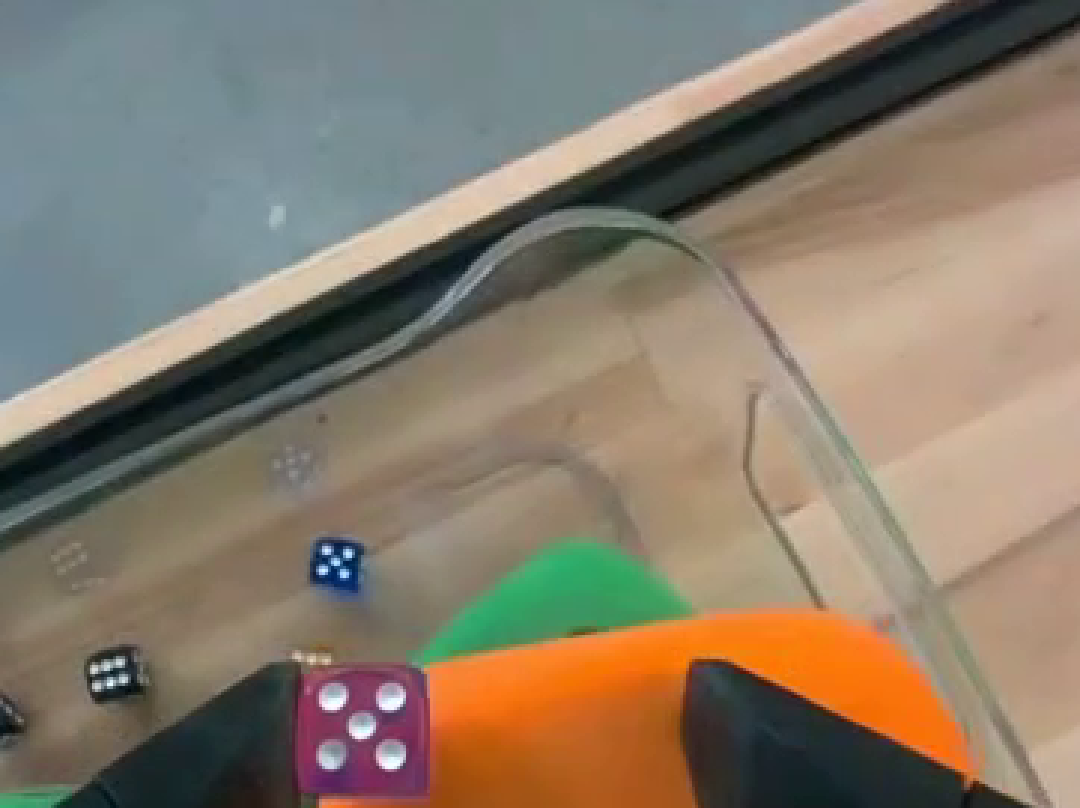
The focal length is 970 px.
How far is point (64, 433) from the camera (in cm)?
28.2
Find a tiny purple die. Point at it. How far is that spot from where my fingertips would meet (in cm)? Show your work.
Where the fingertips would meet: pixel (503, 696), depth ≈ 11.0 cm
Tiny purple die: pixel (362, 726), depth ≈ 9.7 cm
Forward = object depth − fingertip depth = 9.7 − 11.0 = -1.3 cm
Right of the fingertips ≈ -1.5 cm
Down from the fingertips ≈ 0.1 cm
Distance = √(forward² + right² + down²) = √((-1.3)² + (-1.5)² + 0.1²) = 2.0 cm
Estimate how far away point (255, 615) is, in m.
0.280
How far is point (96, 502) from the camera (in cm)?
28.9
